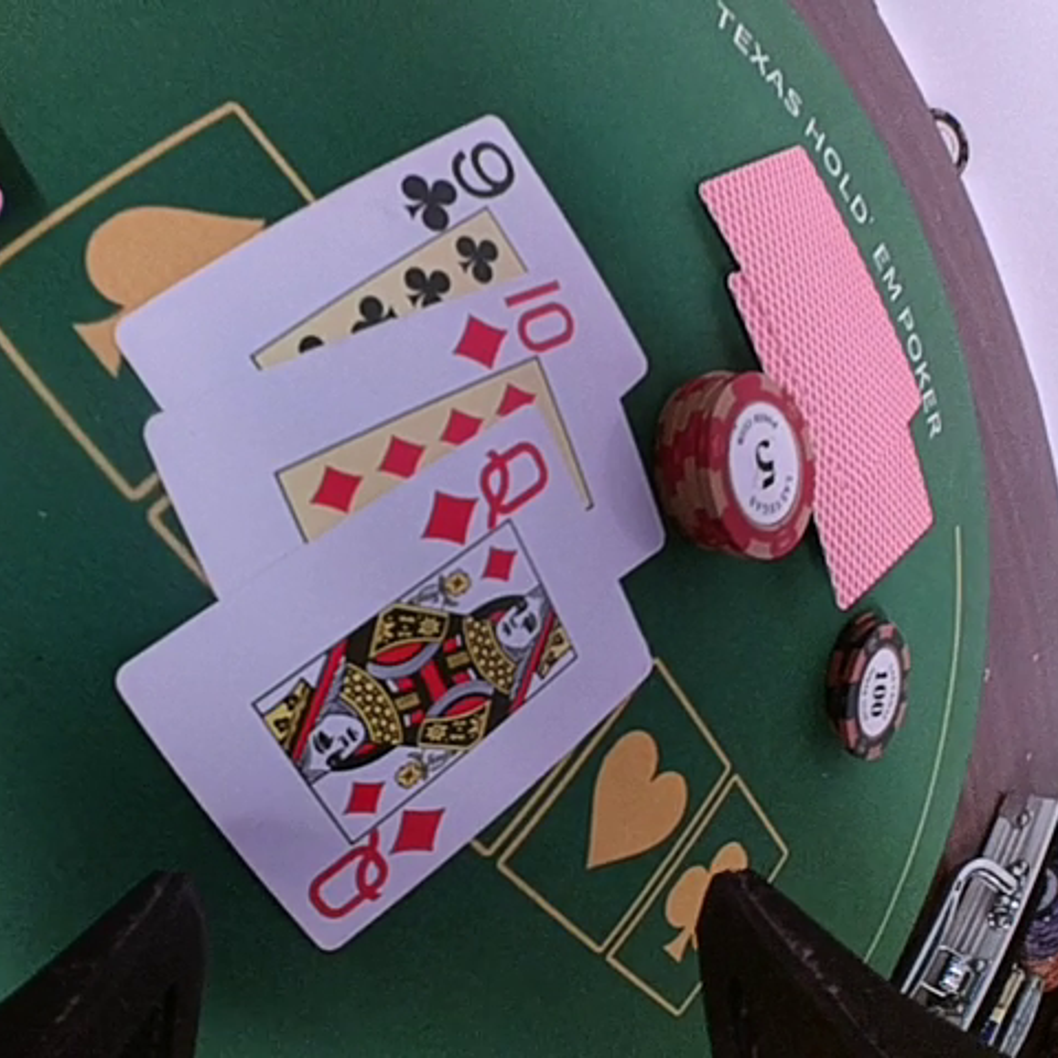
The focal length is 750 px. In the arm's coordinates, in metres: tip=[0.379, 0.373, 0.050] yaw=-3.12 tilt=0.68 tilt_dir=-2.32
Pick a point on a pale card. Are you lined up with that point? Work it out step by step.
Pale card: at (353, 710)
Where the gripper would land if lowered straight down: (361, 851)
Error right in the image: about 0.000 m
Error up in the image: about 0.026 m
Image right, in the arm's axes = (cos(yaw), sin(yaw)) = (cos(-3.12), sin(-3.12)) = (-1.000, -0.022)
Image up, in the arm's axes = (-sin(yaw), cos(yaw)) = (0.022, -1.000)
Move = error right * image right + error up * image up = 0.000 * (-1.000, -0.022) + 0.026 * (0.022, -1.000) = (0.001, -0.026) m
Target = tip + move = (0.379, 0.373) + (0.001, -0.026) = (0.380, 0.347) m
Length of the move = sqrt(0.001^2 + (-0.026)^2) = 0.026 m
Lined up (within 0.02 m)? 0.026 >= 0.02, so no
